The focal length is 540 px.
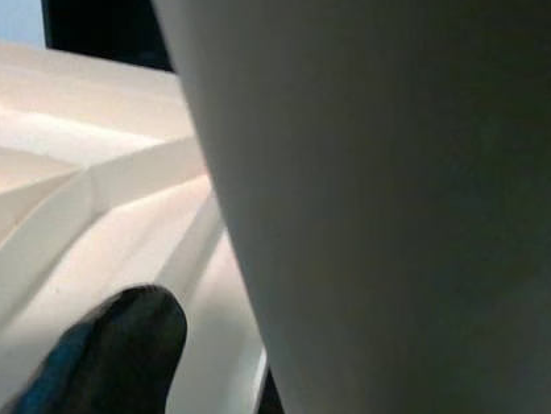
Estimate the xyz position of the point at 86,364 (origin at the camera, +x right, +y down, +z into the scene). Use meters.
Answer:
(-0.025, 0.021, 0.072)

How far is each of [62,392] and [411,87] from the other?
5.6 centimetres

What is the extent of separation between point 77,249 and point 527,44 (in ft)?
0.800

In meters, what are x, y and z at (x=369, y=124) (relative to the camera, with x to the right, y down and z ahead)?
(0.009, -0.008, 0.051)

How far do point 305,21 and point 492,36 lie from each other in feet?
0.054

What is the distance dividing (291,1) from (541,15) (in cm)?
2.2

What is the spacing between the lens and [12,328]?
0.709ft

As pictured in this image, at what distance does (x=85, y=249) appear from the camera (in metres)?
0.257

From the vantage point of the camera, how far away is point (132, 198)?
11.67 inches

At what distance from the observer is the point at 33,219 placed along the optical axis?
25.2 centimetres

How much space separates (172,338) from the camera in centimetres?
9.1

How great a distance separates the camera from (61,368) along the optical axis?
0.235 feet

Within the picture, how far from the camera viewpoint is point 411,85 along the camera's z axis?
48mm

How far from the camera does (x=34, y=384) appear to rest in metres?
0.071

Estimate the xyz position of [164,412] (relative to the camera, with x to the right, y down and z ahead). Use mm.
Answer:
(-18, 33, 86)

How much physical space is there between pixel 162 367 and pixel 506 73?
0.067 m

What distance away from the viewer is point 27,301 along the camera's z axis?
0.228m
